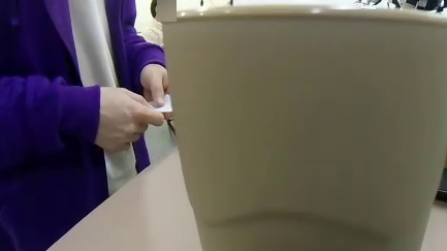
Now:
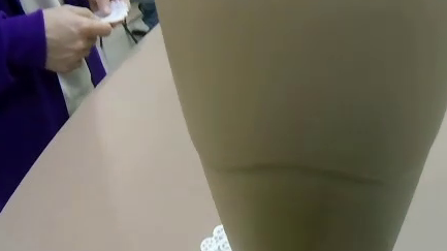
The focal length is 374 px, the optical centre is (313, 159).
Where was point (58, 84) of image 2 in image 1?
[103, 162]
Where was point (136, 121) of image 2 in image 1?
[181, 213]
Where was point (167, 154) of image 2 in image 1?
hidden
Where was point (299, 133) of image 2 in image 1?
moved
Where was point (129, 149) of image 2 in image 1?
[172, 237]
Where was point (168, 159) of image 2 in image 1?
hidden
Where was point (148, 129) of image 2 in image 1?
[192, 222]
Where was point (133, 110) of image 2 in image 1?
[179, 202]
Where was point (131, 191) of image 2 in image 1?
out of view
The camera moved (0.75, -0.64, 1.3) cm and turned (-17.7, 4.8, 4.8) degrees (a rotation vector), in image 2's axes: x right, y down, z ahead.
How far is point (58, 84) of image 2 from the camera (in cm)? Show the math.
In image 1: (103, 162)
Lens distortion: too large to triangulate
Depth by eye ≈ 45.4 cm
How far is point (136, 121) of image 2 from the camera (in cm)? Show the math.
In image 1: (181, 213)
Lens distortion: too large to triangulate
Depth by eye ≈ 29.9 cm
